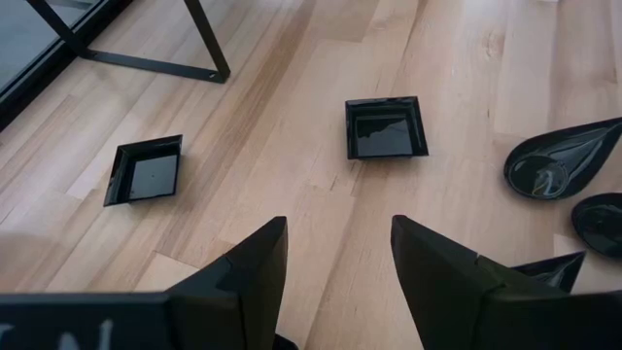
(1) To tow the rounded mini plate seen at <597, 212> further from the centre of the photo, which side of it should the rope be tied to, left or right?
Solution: right
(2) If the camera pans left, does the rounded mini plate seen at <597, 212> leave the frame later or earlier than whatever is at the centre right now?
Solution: earlier
